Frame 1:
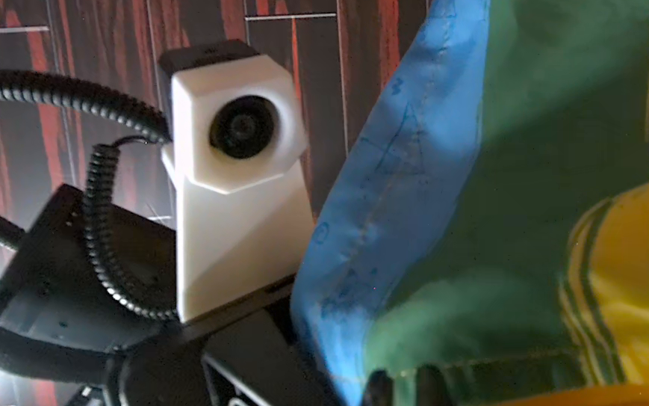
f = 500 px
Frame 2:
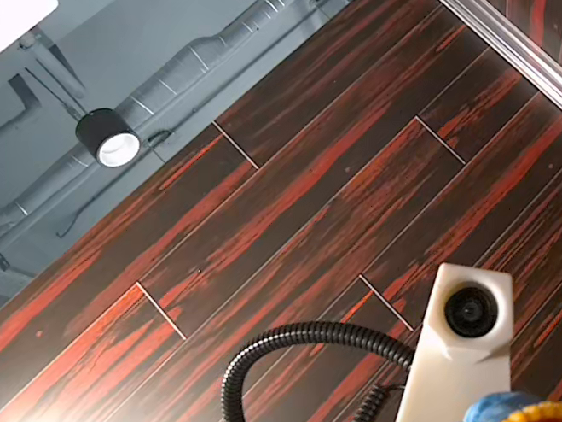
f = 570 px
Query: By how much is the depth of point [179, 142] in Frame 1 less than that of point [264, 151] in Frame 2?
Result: 80.6 centimeters.
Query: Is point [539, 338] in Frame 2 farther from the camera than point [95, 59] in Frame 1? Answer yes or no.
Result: Yes.
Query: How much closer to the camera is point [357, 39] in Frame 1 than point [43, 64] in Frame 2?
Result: 204.0 centimeters.
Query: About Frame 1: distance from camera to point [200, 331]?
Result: 16.4 centimeters.
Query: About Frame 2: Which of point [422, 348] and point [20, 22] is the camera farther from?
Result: Point [20, 22].
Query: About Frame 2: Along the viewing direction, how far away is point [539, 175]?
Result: 82.1 centimeters.
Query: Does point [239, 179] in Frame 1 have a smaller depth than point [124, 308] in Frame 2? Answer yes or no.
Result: Yes.
